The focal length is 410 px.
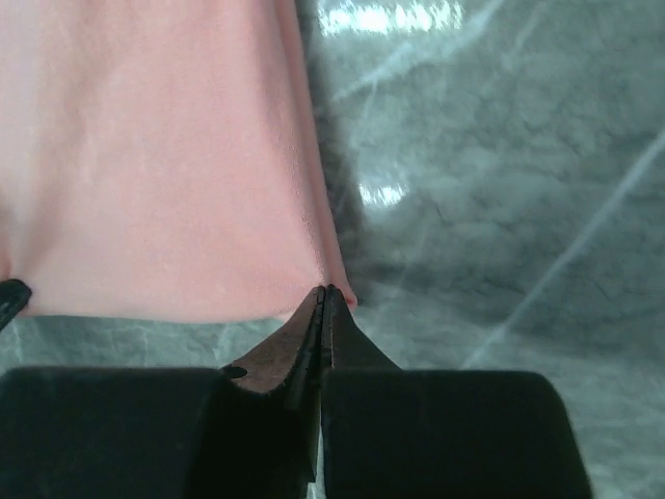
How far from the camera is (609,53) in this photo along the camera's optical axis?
0.346 ft

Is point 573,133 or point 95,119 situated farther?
point 95,119

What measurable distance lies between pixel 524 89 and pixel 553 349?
0.293 feet

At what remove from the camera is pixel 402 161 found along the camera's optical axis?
5.49 inches

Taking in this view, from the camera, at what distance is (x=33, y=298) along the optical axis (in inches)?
9.82

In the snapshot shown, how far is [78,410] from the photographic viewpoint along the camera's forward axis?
0.032 m

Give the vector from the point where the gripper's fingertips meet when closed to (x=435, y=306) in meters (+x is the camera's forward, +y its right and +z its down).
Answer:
(0.007, 0.042, 0.004)

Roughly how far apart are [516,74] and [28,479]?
0.131 m

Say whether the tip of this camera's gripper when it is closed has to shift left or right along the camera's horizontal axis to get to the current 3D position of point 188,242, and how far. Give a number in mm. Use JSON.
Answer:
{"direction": "left", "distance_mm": 64}

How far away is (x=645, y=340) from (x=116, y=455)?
15.3 centimetres

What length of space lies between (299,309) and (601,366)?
10.6cm

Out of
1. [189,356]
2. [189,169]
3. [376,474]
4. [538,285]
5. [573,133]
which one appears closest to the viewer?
[376,474]

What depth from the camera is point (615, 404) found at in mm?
143

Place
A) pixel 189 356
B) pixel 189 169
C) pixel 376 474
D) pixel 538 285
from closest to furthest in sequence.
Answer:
pixel 376 474 → pixel 538 285 → pixel 189 169 → pixel 189 356

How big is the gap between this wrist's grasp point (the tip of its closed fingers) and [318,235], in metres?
0.023

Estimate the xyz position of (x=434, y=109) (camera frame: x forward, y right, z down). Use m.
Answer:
(0.128, 0.030, -0.043)

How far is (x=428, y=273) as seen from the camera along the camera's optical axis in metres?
0.152

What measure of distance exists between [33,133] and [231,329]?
5.35 inches

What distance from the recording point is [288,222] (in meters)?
0.155

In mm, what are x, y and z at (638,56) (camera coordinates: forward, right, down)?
(103, 76, -49)

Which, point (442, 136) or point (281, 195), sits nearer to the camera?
point (442, 136)

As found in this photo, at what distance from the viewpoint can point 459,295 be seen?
0.151 metres

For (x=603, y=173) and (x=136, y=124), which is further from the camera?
(x=136, y=124)

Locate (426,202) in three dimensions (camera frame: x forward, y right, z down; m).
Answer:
(0.142, 0.030, -0.016)

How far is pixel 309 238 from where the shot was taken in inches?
6.03

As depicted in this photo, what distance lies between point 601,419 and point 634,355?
0.031 meters

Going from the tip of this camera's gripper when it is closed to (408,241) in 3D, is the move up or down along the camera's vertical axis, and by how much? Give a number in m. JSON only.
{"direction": "up", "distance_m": 0.021}
